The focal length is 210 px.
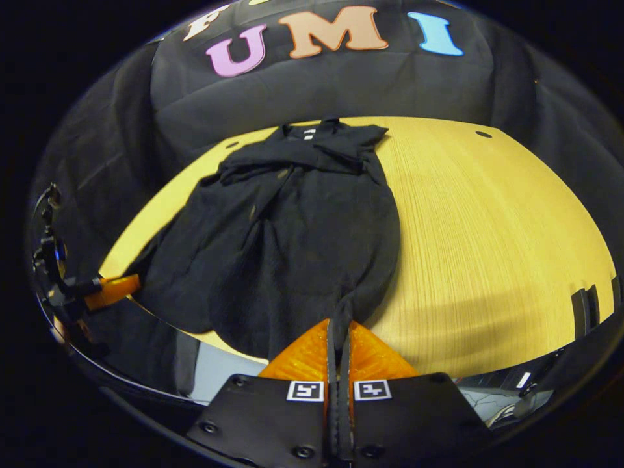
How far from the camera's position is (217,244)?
0.25 m

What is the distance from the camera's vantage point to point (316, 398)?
0.05 metres

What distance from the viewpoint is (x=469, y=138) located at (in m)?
0.42

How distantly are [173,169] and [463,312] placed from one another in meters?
1.48

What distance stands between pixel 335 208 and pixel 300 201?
0.05 meters

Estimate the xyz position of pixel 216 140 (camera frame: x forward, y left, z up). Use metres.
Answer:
(0.895, 0.482, 0.536)

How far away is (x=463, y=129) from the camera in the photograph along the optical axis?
487 millimetres

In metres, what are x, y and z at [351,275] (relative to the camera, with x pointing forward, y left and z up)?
(0.178, -0.034, -0.040)

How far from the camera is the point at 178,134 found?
88.2cm

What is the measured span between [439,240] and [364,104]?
2.353ft

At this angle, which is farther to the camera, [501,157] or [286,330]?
[501,157]

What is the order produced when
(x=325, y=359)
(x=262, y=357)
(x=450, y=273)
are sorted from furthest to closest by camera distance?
(x=450, y=273), (x=262, y=357), (x=325, y=359)

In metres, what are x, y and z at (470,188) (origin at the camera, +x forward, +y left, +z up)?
(0.258, -0.239, 0.088)

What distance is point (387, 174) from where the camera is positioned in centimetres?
32.0

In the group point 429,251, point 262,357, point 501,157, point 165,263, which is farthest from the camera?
point 501,157

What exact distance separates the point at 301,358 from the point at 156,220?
0.46m

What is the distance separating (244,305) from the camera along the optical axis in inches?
6.91

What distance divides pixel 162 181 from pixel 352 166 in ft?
4.10

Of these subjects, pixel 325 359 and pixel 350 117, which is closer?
pixel 325 359

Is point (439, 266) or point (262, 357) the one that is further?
point (439, 266)

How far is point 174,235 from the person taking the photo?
0.985ft

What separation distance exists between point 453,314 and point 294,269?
0.494ft

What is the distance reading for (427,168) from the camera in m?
0.32
